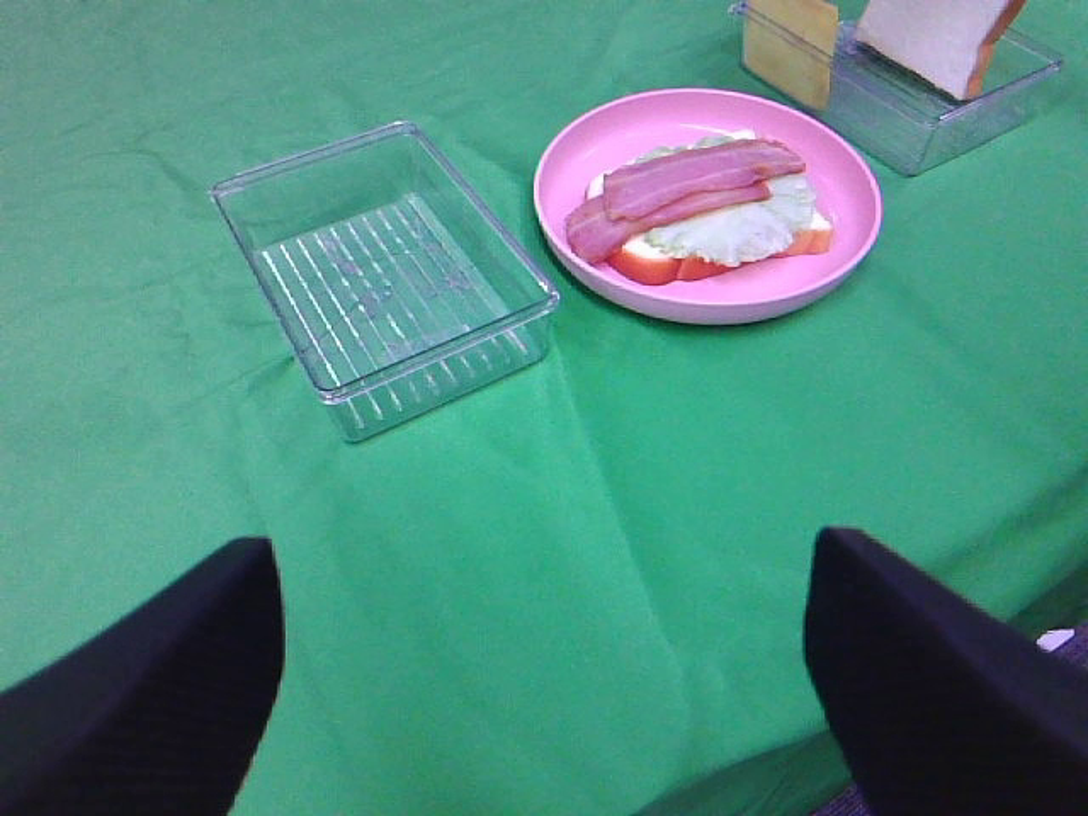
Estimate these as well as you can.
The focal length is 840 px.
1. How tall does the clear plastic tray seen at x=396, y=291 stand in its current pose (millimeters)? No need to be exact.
It stands 49 millimeters high.
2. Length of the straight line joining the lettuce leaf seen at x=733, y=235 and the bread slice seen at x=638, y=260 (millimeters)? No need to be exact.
Roughly 58 millimeters in a straight line.
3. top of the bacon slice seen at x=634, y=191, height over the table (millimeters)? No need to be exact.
It reaches 41 millimeters.
